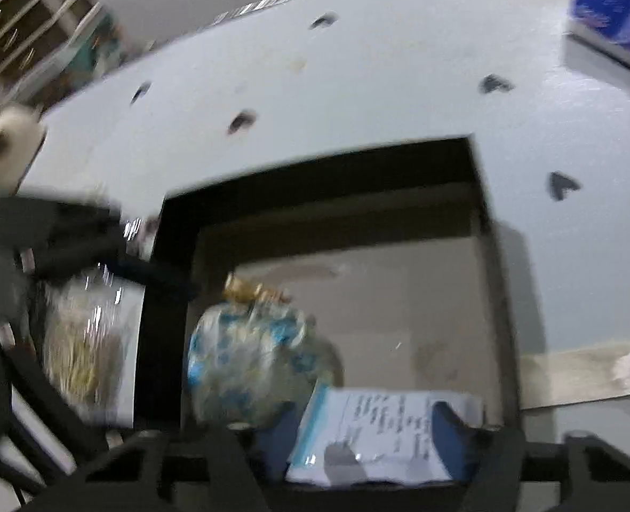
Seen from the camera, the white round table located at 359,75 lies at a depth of 35 centimetres.
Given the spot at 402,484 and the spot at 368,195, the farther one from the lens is the spot at 368,195.
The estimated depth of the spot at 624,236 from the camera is 21 centimetres.
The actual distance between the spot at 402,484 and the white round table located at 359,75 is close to 34 centimetres.
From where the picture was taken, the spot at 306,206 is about 26 centimetres away.
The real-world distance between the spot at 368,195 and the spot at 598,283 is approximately 16 centimetres.
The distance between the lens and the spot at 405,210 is 26 centimetres.
